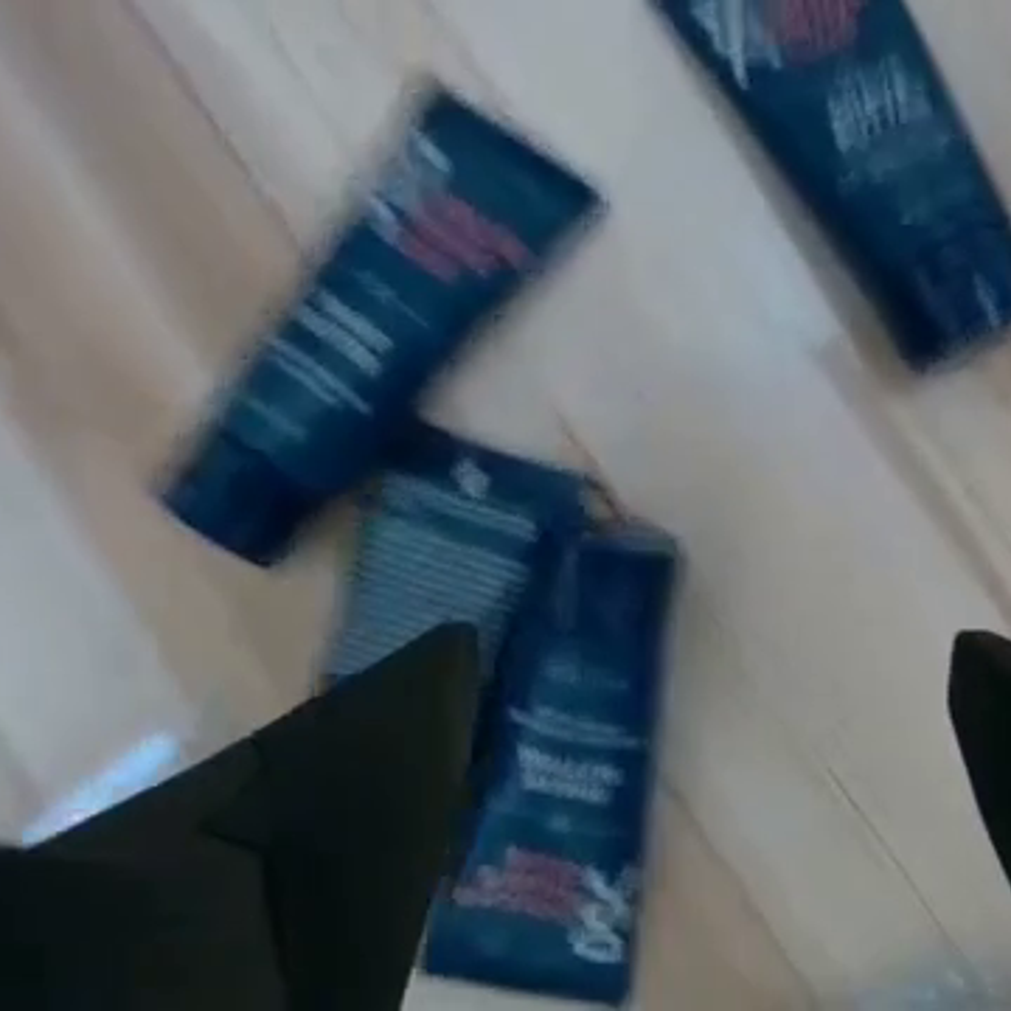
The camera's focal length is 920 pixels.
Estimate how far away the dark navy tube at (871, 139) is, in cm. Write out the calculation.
Physical size ≈ 3.3 cm
Opposite edges: (799, 190), (946, 87)
Apparent size = √((946 − 799)² + (190 − 87)²) = 179 px
Distance from the camera = focal length × physical size ÷ apparent size = 920 × 3.3 ÷ 179 = 17.0 cm
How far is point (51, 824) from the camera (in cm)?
20.9
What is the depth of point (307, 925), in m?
0.063
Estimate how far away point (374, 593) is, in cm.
18.8
